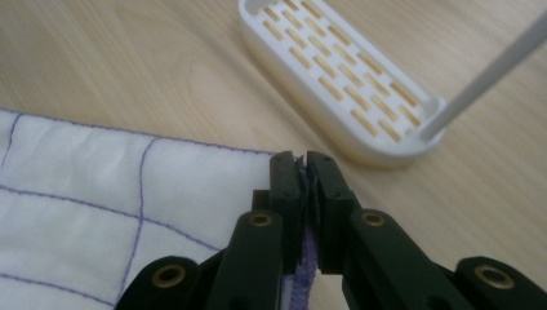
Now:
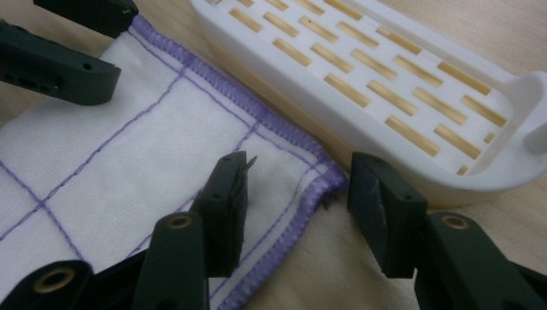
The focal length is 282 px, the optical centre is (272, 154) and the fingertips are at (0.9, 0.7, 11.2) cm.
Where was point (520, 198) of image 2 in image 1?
[416, 167]
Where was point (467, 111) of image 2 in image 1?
[400, 115]
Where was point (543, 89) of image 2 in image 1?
[438, 107]
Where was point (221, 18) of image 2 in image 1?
[257, 26]
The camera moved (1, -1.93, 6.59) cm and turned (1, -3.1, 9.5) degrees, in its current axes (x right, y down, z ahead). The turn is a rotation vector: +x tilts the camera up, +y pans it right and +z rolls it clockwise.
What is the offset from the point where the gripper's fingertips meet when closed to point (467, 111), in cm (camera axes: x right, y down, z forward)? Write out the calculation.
Match in image 1: (400, 115)
Lens distortion: small
Without the rotation = (400, 115) rotated by (-1, 3.1, -9.5) degrees = (410, 97)
Parallax in x = 410 - 467 = -57 px
Pixels from centre = 410 - 272 = 138 px
Depth = (focal length * move right - pixels from centre * move ahead) / parallax = (282 * 1 - 138 * 6.59) / (-57) = (282 - 909.42) / (-57) = -627.42 / (-57) = 11.0 cm
Right of the camera = (x - centre x) * depth / focal length = (467 - 272) * 11.0 / 282 = 7.6 cm
Down from the camera = (y - centre y) * depth / focal length = (111 - 154) * 11.0 / 282 = -1.7 cm
From the fingertips = (right, down, depth) - fingertips = (7.6, -1.7, 11.0) - (0.9, 0.7, 11.2) = (6.7, -2.4, -0.2) cm
Between the fingers? no
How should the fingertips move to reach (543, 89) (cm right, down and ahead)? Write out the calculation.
Match in image 1: (438, 107)
Lens distortion: small
Without the rotation = (438, 107) rotated by (-1, 3.1, -9.5) degrees = (448, 82)
Parallax in x = 448 - 543 = -95 px
Pixels from centre = 448 - 272 = 176 px
Depth = (focal length * move right - pixels from centre * move ahead) / parallax = (282 * 1 - 176 * 6.59) / (-95) = (282 - 1159.84) / (-95) = -877.84 / (-95) = 9.2 cm
Right of the camera = (x - centre x) * depth / focal length = (543 - 272) * 9.2 / 282 = 8.8 cm
Down from the camera = (y - centre y) * depth / focal length = (89 - 154) * 9.2 / 282 = -2.1 cm
From the fingertips = (right, down, depth) - fingertips = (8.8, -2.1, 9.2) - (0.9, 0.7, 11.2) = (7.9, -2.8, -2.0) cm
Between the fingers? no
